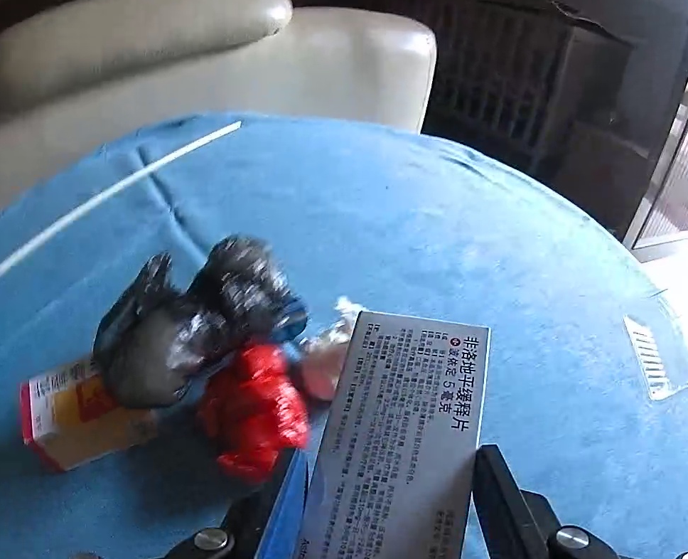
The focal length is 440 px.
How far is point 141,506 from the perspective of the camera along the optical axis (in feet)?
0.659

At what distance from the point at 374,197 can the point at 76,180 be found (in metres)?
0.409

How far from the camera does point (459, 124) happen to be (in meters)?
2.083

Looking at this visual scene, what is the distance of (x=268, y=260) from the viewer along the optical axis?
24.9cm

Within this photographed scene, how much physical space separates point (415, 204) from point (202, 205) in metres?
0.228

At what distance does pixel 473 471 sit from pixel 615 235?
1575mm

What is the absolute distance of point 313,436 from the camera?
242 millimetres

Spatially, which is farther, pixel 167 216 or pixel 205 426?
pixel 167 216

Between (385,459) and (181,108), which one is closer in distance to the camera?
(385,459)

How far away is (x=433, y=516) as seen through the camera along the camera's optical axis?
9.6 cm

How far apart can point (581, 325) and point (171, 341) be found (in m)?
0.315

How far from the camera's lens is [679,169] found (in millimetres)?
1202

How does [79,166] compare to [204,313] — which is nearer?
[204,313]

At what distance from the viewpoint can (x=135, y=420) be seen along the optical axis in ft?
0.721

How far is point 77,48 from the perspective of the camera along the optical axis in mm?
461

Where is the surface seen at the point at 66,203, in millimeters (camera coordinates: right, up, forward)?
(-349, 108, 464)

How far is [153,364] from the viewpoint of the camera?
195 millimetres

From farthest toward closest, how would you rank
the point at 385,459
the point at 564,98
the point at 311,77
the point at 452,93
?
the point at 452,93
the point at 564,98
the point at 311,77
the point at 385,459

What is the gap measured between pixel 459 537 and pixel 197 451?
0.185 metres

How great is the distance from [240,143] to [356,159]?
0.556ft

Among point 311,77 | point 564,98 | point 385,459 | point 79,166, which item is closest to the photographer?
point 385,459

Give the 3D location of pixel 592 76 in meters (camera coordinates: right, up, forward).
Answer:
(1.064, 0.957, 1.572)

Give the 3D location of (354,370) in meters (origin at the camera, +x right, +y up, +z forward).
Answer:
(0.003, -0.028, 0.133)
